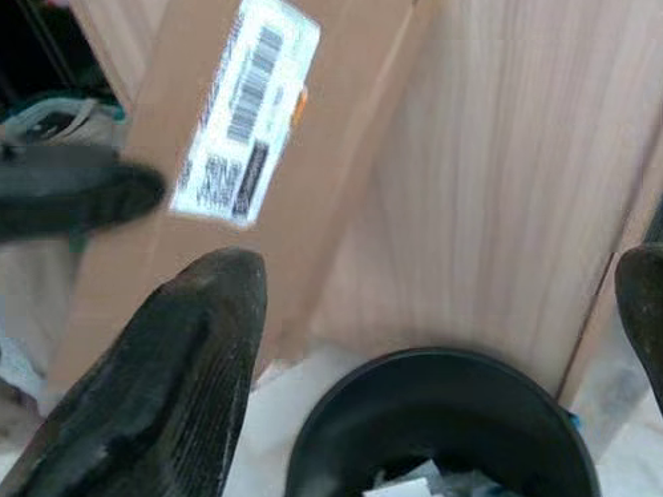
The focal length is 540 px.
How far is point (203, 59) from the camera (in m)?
0.215
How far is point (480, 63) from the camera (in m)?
0.369
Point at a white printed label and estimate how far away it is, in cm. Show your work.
Pixel: (238, 144)
Edges: (212, 216), (288, 3)
Apparent size = √((288 − 212)² + (216 − 3)²) = 226 px
Actual size ≈ 10.1 cm
Distance = focal length × actual size / apparent size = 540 × 10.1 / 226 = 24.1 cm
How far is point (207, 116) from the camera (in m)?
0.230
